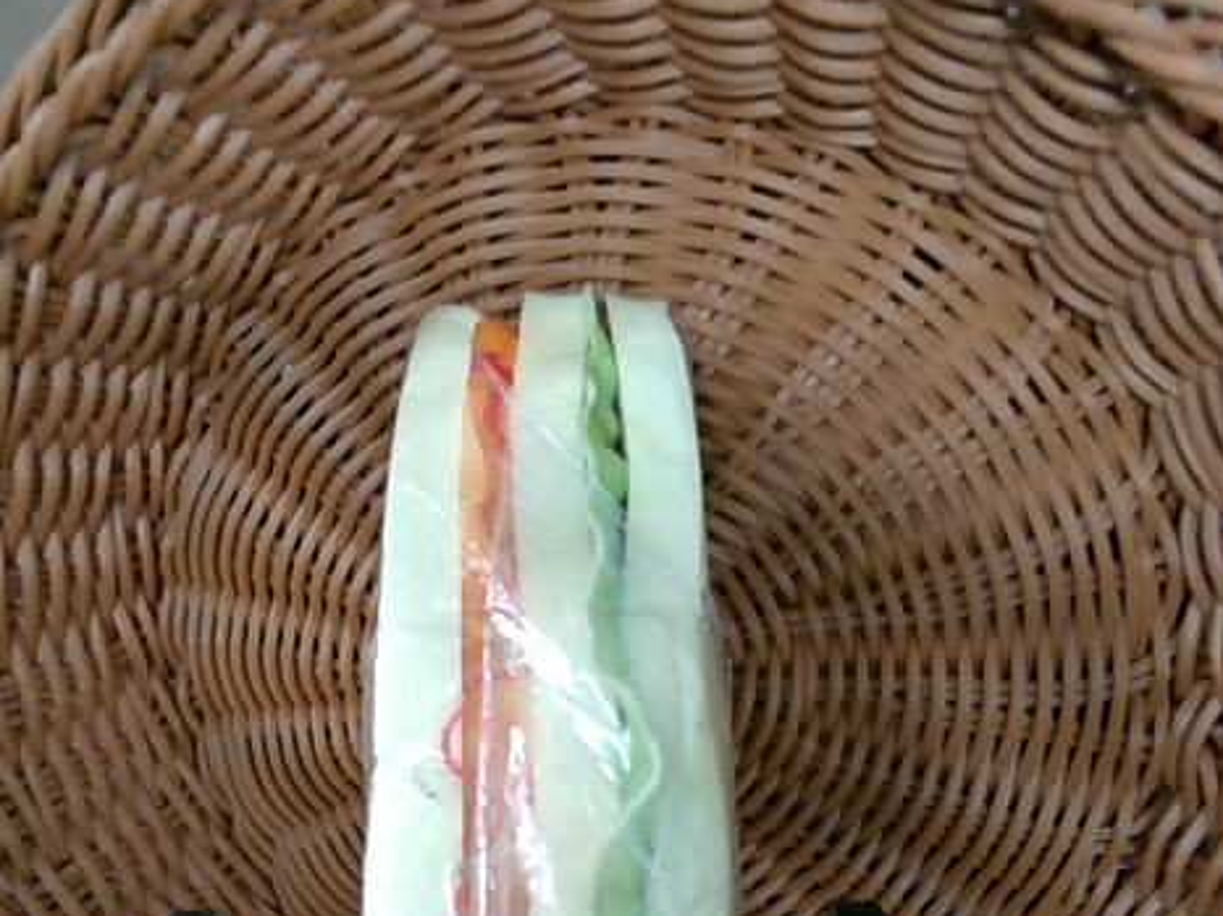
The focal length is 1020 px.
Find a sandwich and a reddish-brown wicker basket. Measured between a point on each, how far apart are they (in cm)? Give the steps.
Sandwich: pixel (549, 772), depth ≈ 13.0 cm
Reddish-brown wicker basket: pixel (1009, 429), depth ≈ 18.8 cm
Offset across the image ≈ 9.7 cm
Depth offset = 18.8 - 13.0 = 5.8 cm
Straight-line distance = √(offset across the image² + depth offset²) = √(9.7² + 5.8²) = 11.3 cm
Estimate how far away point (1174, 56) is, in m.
0.129
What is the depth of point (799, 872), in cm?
22.2
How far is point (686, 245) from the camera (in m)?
0.195
